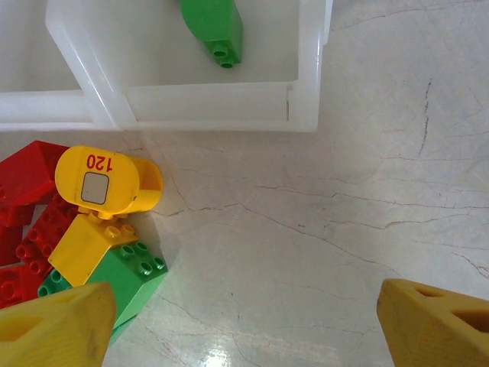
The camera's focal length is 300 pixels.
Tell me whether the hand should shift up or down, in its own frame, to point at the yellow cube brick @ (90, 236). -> The gripper should go down.
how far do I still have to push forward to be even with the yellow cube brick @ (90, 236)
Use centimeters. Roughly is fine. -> Still 9 centimeters.
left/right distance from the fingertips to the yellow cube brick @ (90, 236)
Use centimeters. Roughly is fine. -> About 10 centimeters to the left.
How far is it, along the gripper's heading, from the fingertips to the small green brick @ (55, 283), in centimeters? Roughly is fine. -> 9 centimeters forward.
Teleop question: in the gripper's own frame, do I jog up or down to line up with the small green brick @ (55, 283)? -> The gripper should go down.
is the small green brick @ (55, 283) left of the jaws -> Yes.
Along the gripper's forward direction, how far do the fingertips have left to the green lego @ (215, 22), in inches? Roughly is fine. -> About 5 inches along the axis.
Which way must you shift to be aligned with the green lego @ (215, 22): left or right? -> Hmm, left.
